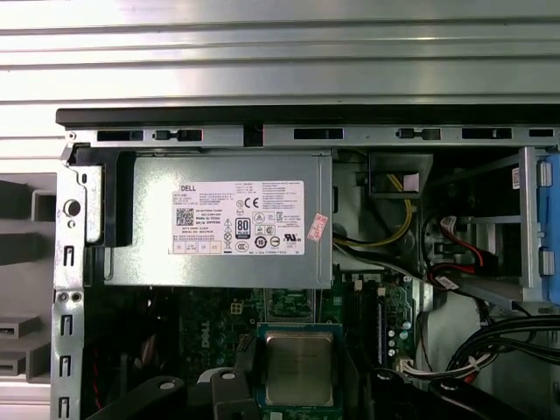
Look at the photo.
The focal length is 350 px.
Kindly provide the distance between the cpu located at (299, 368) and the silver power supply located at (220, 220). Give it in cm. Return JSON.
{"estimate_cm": 9.3}
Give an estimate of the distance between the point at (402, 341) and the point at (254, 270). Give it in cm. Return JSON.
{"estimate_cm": 20.5}
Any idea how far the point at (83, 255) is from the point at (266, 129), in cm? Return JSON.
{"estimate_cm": 12.4}
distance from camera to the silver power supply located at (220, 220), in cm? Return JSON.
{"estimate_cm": 20.2}
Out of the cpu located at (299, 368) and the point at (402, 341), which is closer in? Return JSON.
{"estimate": "cpu located at (299, 368)"}
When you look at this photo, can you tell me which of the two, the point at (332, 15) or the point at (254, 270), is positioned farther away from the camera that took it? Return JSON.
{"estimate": "point at (332, 15)"}
